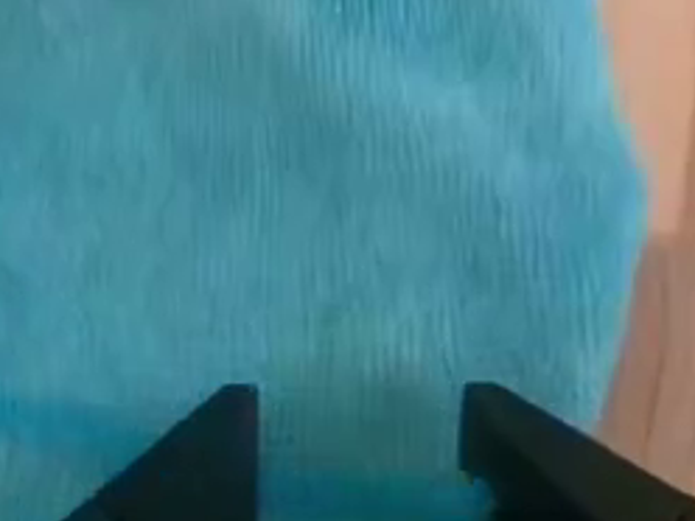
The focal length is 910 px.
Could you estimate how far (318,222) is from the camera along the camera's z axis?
130 millimetres

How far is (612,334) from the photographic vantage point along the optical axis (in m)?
0.127

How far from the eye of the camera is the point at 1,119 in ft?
0.438

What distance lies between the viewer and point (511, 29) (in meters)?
0.146

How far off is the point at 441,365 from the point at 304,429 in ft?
0.066

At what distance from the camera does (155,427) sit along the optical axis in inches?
4.57

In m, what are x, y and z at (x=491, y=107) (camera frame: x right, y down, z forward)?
(0.022, -0.023, 0.139)

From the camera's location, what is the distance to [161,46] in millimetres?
140

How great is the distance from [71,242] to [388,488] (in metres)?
0.056

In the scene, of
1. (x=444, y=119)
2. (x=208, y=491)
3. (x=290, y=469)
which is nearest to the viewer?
(x=208, y=491)

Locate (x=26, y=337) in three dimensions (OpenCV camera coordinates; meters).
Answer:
(-0.043, 0.010, 0.120)

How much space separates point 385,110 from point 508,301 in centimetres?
3.4

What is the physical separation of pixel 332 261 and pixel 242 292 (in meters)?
0.013

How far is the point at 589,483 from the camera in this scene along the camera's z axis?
80mm

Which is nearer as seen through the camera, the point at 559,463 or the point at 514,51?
the point at 559,463

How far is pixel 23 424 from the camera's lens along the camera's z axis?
11.5cm

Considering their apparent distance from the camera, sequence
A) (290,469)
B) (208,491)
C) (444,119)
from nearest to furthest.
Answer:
(208,491) < (290,469) < (444,119)

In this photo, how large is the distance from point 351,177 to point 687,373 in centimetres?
5.5

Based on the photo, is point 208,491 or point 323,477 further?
point 323,477

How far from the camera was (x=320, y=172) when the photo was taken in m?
0.133

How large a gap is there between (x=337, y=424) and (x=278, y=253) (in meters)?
0.026

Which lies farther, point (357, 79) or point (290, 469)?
point (357, 79)

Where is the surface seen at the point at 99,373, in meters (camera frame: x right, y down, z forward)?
(-0.033, 0.015, 0.119)
